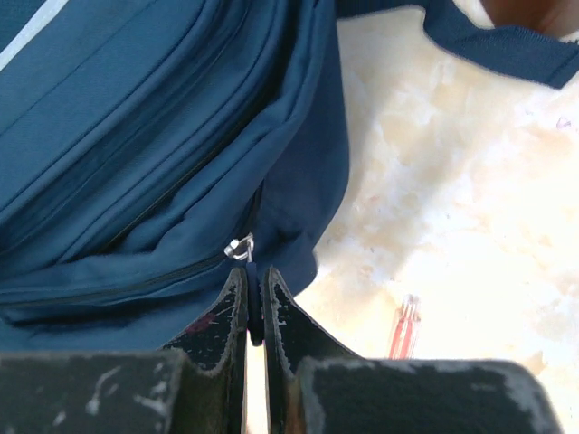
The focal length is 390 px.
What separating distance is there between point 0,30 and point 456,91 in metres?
0.237

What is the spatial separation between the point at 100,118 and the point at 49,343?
0.373ft

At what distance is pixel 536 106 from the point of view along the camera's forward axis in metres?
0.224

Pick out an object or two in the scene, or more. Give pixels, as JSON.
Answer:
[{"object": "metal ring", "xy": [241, 246]}]

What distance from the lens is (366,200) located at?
250 mm

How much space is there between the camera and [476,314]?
0.787ft

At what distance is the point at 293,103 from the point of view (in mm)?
160

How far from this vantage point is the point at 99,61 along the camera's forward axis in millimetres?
151

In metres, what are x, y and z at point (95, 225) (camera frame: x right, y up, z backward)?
(-0.083, -0.004, -0.163)

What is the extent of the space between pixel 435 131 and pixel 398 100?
0.029 m

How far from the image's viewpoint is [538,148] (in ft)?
0.739

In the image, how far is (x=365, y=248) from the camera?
9.94 inches

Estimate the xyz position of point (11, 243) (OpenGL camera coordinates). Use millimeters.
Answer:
(-129, -12, -173)

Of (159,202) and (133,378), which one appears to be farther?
(159,202)

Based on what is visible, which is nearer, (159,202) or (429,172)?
(159,202)

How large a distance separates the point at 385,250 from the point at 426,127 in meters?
0.078

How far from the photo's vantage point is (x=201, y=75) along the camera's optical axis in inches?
6.05

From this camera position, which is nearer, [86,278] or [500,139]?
[86,278]
